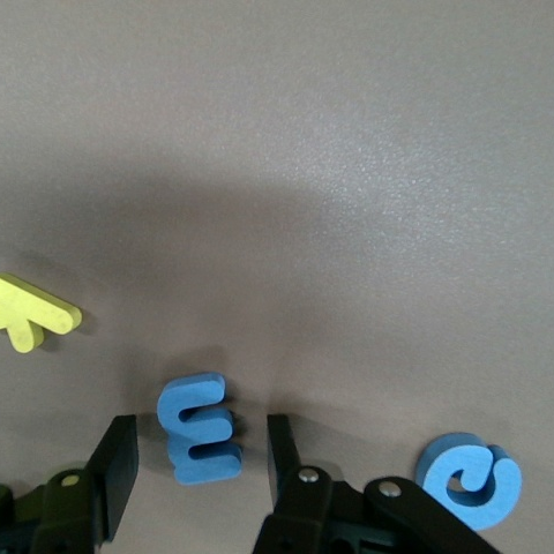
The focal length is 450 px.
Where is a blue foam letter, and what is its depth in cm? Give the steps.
Pixel: (485, 470)
Edges: (431, 443), (512, 510)
Apparent span = √((512 - 431)² + (510 - 443)²) = 105 px
Actual span ≈ 3.4 cm
Distance = focal length · actual span / apparent span = 450 · 3.4 / 105 = 14.6 cm
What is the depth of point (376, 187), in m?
0.140
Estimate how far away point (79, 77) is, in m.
0.140
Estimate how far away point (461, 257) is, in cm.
14.2
